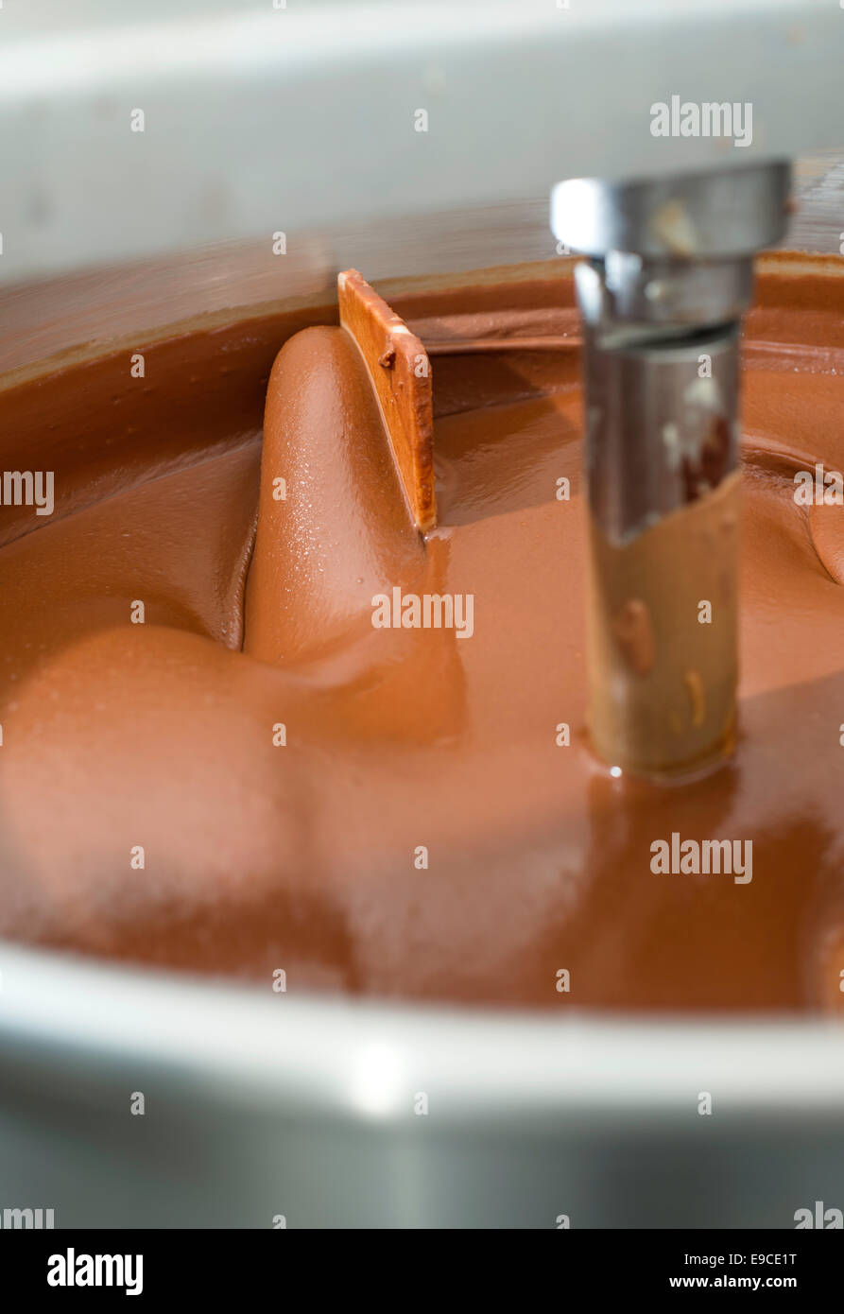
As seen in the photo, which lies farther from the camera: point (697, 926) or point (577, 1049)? point (697, 926)
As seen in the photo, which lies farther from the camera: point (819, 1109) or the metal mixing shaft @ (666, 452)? metal mixing shaft @ (666, 452)
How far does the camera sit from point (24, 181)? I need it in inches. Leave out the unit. 12.4
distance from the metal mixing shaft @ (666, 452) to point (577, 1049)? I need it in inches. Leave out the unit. 5.2
